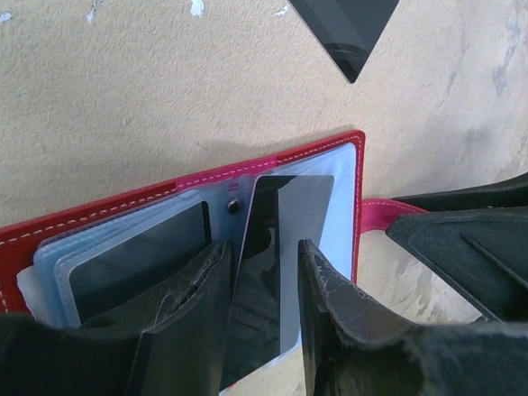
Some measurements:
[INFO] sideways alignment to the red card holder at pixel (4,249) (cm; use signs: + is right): -6.7
